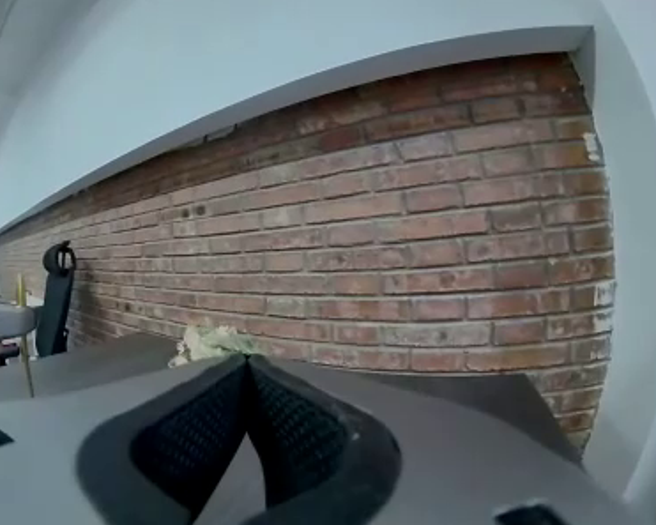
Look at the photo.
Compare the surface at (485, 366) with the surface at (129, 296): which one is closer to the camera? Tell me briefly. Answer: the surface at (485, 366)
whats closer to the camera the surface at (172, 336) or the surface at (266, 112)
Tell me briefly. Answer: the surface at (266, 112)
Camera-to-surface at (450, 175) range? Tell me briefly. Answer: Maybe 548 mm.
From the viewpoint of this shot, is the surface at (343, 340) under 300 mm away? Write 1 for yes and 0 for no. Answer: 0
